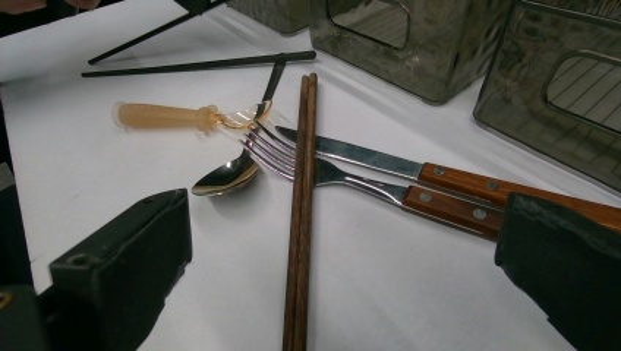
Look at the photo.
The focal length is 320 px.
Find the distance between the thin black chopstick near column 147, row 35 and the camera. Report lengths in metres. Number only.
0.363
The amber plastic-handled utensil near column 157, row 116 — depth, in metres? Number only.
0.240
How much distance separates the camera from the spot at pixel column 431, row 59, in metres? Number only.
0.208
What depth would a depth sensor at the camera report for the spoon near column 223, row 176, in metres? Number only.
0.186
Estimate the camera's range to the wood-handled knife near column 366, row 157. Report lengths in metres. Number only.
0.197
Give me the depth of the spot at pixel column 536, row 234. Report lengths in metres. Number only.
0.073
Depth reading at the spot at pixel column 189, row 237, in metres? Number only.
0.085
i need the depth for the spot at pixel column 235, row 309
Report lengths in metres. Number only.
0.148
